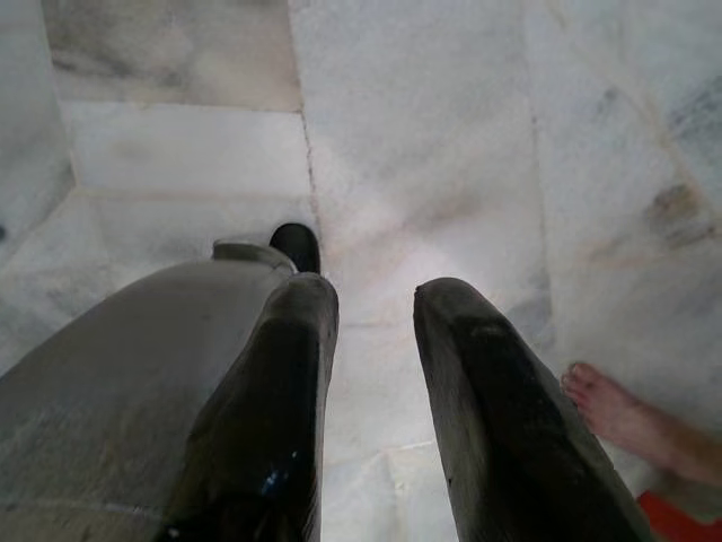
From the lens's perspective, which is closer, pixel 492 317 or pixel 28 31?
pixel 492 317

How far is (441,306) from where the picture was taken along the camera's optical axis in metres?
0.08

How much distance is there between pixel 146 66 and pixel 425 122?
15.03 inches

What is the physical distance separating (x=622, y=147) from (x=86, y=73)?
755 millimetres

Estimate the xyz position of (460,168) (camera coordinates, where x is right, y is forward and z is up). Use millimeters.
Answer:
(143, 652, 136)

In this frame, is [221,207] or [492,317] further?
[221,207]

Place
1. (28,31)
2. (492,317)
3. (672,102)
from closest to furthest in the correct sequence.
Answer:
(492,317) < (28,31) < (672,102)

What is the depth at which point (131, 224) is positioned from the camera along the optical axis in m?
0.62

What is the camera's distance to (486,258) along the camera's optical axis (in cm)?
66.8

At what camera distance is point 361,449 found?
68.0 cm

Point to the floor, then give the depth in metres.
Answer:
(428, 136), 0.643 metres

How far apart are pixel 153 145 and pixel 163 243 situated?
5.19 inches

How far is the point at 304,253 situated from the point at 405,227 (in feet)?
0.49

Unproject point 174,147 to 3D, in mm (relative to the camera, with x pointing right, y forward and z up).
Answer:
(-250, 614, 157)

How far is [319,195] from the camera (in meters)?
0.64

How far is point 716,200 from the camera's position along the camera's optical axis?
0.70 meters

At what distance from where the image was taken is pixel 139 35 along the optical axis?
598 mm

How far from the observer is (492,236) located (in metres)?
0.67
